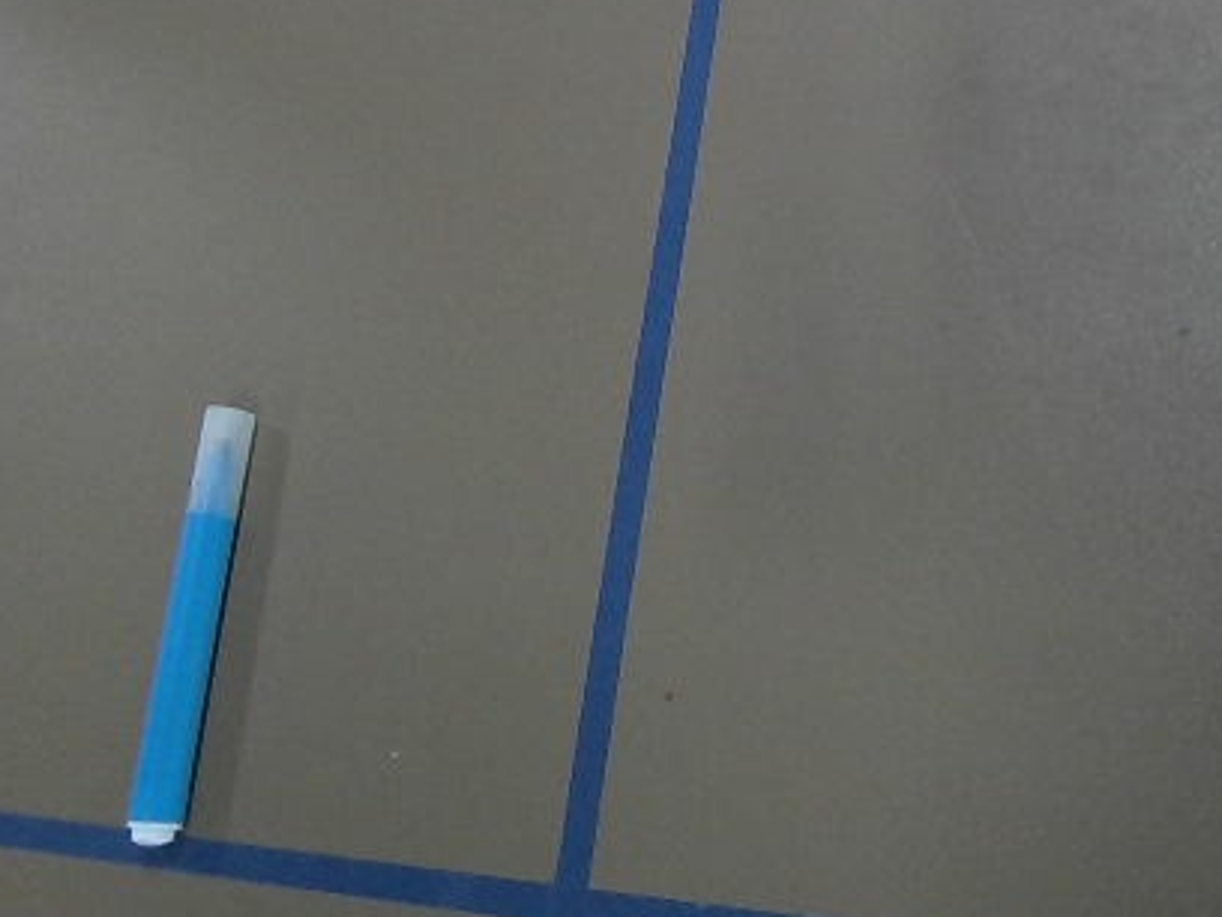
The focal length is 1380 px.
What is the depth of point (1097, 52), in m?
0.415
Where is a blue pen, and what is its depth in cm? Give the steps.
Position in the image: (175, 717)
Edges: (152, 847), (232, 407)
Span in pixels = √((232 - 152)² + (847 - 407)²) = 447 px
True span ≈ 13.4 cm
Distance from the camera = focal length × true span / span in pixels = 1380 × 13.4 / 447 = 41.4 cm
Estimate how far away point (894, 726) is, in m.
0.367
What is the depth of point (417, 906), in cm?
38.6
